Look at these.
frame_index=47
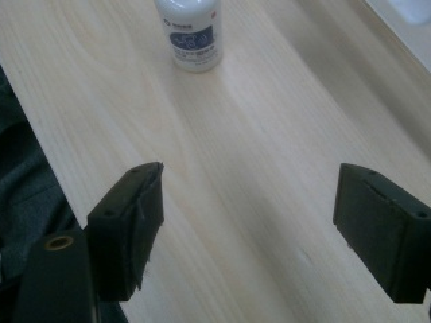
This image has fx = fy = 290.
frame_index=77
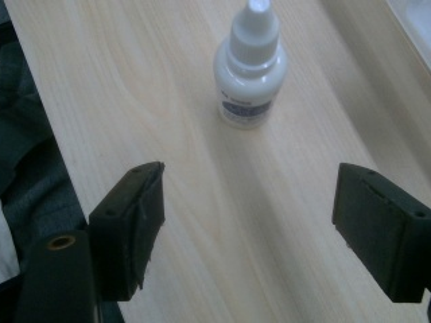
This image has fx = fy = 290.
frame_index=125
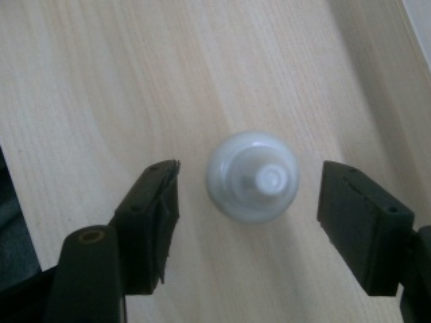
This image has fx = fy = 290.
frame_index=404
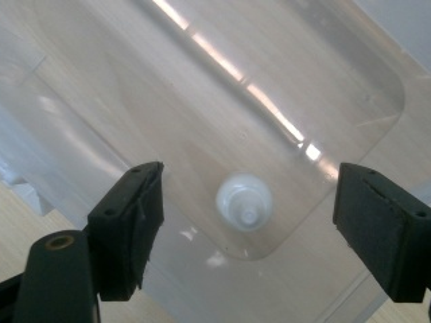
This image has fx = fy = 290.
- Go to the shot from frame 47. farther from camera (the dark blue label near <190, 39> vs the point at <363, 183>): The dark blue label near <190, 39>
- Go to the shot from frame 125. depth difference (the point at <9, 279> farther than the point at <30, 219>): 0.076 m
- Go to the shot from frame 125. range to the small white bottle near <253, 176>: 0.141 m
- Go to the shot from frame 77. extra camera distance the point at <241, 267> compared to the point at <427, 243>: 0.087 m
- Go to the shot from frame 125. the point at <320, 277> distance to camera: 0.140 m
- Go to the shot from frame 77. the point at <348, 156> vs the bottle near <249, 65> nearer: The bottle near <249, 65>
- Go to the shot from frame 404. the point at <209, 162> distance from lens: 0.207 m
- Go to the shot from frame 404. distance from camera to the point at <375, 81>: 0.202 m
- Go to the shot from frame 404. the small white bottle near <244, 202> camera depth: 0.207 m
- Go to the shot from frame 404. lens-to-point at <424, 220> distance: 0.066 m
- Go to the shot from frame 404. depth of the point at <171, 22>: 0.206 m
